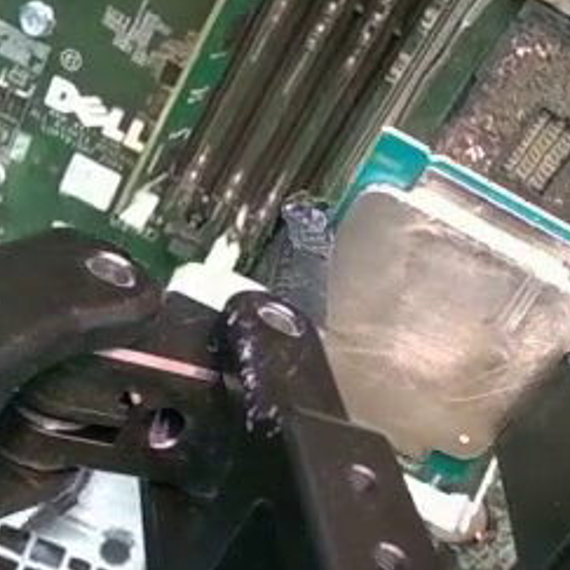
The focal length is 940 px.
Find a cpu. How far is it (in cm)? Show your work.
Location: (451, 324)
Opposite edges: (331, 252), (544, 372)
Size in pixels = √((544 − 331)² + (372 − 252)²) = 244 px
Real size ≈ 3.9 cm
Distance from the camera = focal length × real size ÷ size in pixels = 940 × 3.9 ÷ 244 = 15.0 cm
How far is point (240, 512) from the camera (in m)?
0.094
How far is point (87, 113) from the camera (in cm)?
23.2
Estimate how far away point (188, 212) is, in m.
0.236
